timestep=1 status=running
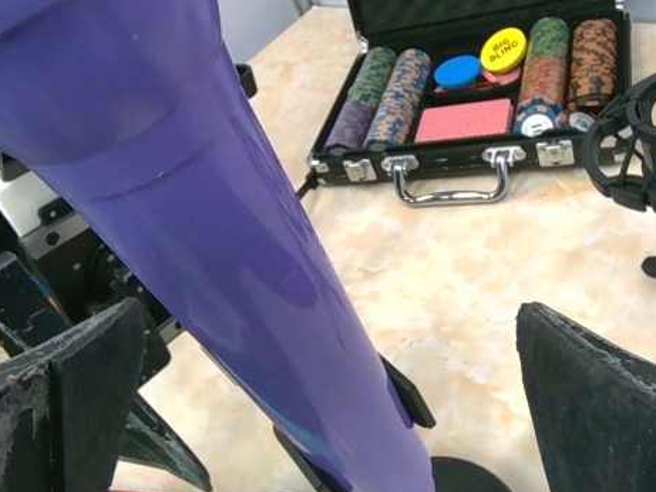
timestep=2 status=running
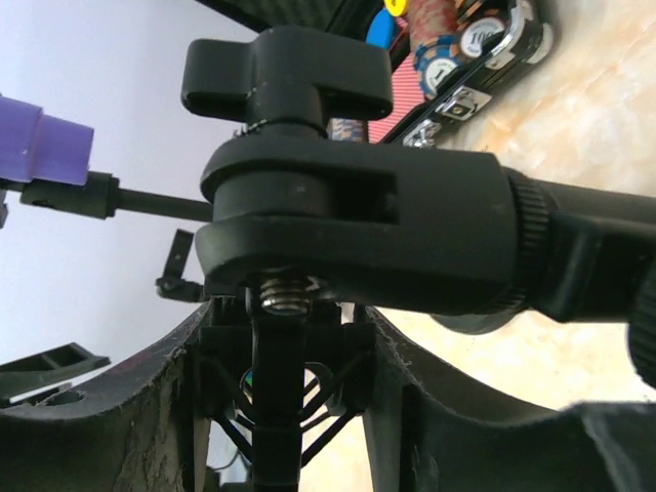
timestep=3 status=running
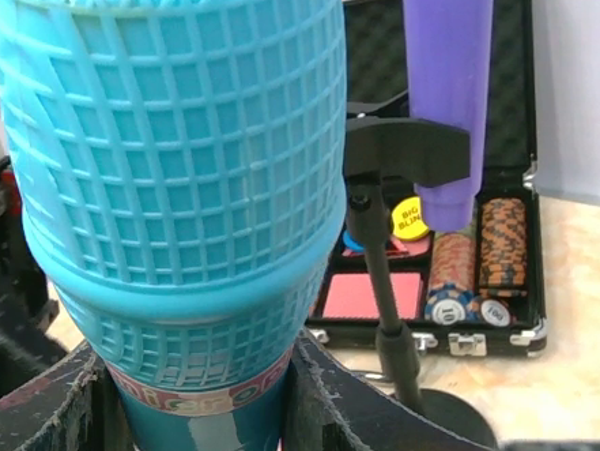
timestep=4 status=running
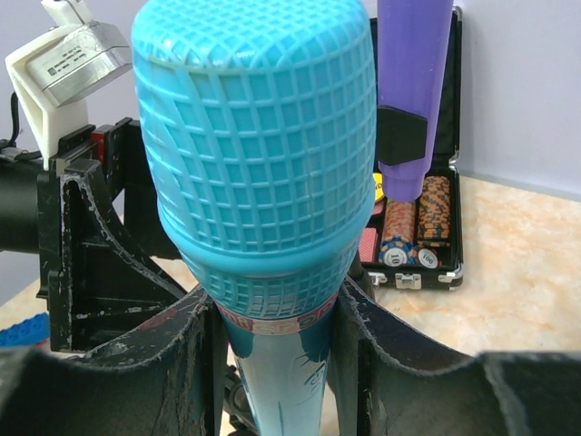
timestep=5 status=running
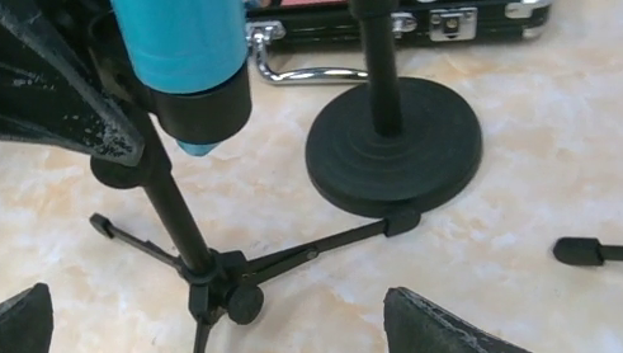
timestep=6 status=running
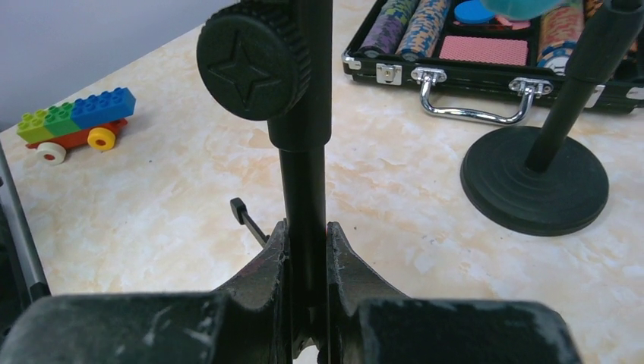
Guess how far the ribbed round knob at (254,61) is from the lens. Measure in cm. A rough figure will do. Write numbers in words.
Seven centimetres
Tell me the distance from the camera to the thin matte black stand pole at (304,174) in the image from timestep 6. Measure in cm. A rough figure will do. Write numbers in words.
Ten centimetres
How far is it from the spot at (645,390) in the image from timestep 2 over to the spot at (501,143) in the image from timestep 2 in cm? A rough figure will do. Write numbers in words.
Seventeen centimetres
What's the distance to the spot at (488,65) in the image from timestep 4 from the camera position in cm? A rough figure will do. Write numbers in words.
Fifty-two centimetres
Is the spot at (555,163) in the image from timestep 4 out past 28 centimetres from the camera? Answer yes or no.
Yes
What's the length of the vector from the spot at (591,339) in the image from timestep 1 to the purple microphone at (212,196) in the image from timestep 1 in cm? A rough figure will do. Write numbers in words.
Seven centimetres
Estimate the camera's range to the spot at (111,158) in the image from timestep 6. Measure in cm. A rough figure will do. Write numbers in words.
Thirty-nine centimetres
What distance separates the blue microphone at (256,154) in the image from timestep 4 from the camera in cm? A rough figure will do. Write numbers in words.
Six centimetres
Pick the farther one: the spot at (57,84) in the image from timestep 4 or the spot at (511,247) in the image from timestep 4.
The spot at (511,247) in the image from timestep 4
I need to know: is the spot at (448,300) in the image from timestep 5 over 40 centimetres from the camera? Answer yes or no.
No
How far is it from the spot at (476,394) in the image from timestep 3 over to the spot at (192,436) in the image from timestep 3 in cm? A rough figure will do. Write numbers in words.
Forty-four centimetres
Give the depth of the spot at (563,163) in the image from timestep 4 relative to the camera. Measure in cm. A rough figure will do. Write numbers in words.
Fifty-three centimetres
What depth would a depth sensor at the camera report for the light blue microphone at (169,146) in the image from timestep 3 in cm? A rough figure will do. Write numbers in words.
Six centimetres
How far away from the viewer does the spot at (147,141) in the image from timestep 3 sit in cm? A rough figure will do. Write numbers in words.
Six centimetres
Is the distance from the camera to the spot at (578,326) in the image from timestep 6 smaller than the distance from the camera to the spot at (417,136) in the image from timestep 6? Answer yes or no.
Yes
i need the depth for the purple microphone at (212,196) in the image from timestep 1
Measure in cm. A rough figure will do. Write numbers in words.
Ten centimetres
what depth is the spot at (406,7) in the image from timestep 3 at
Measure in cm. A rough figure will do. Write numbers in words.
Twenty-five centimetres
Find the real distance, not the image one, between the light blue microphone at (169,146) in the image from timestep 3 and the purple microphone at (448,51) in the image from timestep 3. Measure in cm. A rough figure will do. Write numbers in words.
Twenty-one centimetres
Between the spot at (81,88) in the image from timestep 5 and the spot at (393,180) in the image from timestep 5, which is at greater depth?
The spot at (393,180) in the image from timestep 5
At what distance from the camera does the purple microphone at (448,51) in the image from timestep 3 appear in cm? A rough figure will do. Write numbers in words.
Twenty-five centimetres
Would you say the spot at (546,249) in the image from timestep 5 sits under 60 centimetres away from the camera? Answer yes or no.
Yes
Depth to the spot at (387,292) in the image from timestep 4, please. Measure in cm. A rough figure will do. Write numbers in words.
Forty-eight centimetres
